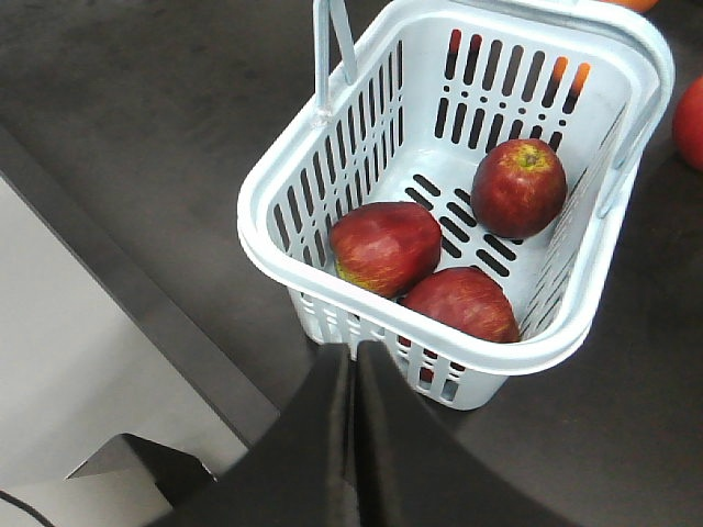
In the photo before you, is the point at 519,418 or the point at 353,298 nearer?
the point at 353,298

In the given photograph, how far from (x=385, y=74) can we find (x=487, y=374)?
0.735 feet

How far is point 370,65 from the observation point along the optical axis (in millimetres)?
375

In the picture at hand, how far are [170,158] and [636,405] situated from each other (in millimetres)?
453

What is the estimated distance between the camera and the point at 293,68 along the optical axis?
0.601 m

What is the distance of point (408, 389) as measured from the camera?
0.097 m

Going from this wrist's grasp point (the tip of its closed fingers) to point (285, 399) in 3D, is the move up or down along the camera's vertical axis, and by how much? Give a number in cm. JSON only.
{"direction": "down", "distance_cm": 7.7}

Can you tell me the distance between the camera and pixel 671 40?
2.030 ft

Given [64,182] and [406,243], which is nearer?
[406,243]

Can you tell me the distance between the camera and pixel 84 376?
1.228 meters

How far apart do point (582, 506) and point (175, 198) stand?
1.340ft

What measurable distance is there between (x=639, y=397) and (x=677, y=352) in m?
0.051

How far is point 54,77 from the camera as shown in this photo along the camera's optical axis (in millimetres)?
617

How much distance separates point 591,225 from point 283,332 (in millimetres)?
236

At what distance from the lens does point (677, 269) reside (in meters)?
0.453

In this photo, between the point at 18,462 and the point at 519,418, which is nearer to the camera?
the point at 519,418

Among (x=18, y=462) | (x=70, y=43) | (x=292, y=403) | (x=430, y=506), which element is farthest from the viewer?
(x=18, y=462)

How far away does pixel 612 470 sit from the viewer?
36.8 cm

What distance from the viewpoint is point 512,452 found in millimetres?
372

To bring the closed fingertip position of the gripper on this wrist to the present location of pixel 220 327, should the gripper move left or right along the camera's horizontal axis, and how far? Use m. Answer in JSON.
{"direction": "left", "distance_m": 0.100}

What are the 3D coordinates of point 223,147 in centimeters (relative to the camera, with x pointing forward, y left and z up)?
(54.6, 12.4, 10.2)

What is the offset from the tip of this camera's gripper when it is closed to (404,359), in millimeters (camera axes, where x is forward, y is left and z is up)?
(225, -35, -39)

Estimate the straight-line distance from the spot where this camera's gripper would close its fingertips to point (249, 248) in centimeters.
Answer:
18.0

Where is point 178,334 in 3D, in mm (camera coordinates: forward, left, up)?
(406, 125, -62)

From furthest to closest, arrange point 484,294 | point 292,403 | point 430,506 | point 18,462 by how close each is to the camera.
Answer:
point 18,462 → point 484,294 → point 292,403 → point 430,506

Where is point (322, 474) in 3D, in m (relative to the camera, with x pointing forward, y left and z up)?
(0.071, 0.003, -0.029)

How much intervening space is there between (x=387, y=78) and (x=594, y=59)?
5.56 inches
